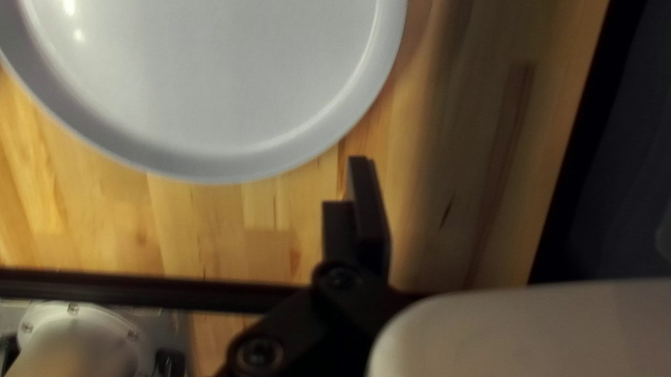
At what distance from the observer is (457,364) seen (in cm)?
6.9

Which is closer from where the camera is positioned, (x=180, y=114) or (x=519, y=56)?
(x=519, y=56)

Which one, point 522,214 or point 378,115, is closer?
point 378,115

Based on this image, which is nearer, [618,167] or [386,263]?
[386,263]

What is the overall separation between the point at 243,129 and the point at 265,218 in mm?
78

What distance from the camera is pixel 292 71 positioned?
1.088 ft

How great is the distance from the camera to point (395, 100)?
0.34m

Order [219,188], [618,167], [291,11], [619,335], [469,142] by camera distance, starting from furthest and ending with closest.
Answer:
[618,167], [219,188], [469,142], [291,11], [619,335]

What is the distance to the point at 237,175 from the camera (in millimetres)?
352

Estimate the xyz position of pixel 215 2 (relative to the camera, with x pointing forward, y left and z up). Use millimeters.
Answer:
(309, 72, 112)

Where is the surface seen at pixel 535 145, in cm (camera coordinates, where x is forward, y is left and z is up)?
(35.9, -13.5, 2.9)

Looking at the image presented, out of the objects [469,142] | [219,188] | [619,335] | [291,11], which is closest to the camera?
[619,335]

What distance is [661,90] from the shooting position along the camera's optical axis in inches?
14.58

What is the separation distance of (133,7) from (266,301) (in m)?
0.25

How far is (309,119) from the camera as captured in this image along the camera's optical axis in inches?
13.67

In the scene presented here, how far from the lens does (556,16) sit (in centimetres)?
31.4

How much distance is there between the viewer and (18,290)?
1.413 ft

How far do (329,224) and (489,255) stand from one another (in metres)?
0.31

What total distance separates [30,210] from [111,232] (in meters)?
0.07

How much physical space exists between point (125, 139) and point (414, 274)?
0.797 ft

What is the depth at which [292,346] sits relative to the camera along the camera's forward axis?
95mm

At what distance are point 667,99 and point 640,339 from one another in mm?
365

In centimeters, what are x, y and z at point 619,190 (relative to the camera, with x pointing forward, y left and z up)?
(43.9, -23.2, -0.2)
